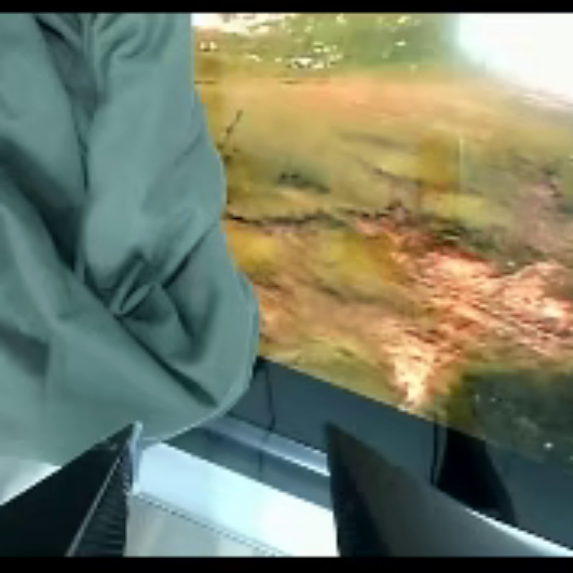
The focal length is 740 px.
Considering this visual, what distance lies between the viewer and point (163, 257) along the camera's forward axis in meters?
0.442

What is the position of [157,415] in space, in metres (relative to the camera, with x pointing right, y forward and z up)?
(-0.081, 0.458, -0.081)

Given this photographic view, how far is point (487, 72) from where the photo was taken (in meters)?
0.392

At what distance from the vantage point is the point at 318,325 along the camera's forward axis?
1.423ft

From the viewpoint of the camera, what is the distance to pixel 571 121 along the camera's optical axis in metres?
0.388

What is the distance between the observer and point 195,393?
0.451m

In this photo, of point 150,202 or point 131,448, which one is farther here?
point 150,202

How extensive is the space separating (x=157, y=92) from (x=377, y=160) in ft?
0.422

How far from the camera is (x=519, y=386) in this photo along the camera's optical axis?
41.7 cm

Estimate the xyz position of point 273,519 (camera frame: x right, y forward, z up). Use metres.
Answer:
(-0.008, 0.455, -0.145)

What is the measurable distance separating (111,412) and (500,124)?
28.2cm

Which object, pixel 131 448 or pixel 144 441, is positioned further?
pixel 144 441

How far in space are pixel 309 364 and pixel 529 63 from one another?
0.646ft

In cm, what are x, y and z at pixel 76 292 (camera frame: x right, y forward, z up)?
(-13.1, 45.4, -0.4)

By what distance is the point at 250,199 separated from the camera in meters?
0.429

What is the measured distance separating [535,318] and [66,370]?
0.925 ft

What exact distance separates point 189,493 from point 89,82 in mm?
258

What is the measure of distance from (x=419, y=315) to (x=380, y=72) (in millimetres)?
132

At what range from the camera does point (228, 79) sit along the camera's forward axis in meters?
0.420

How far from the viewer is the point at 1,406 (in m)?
0.474

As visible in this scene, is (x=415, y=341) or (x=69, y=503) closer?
(x=69, y=503)
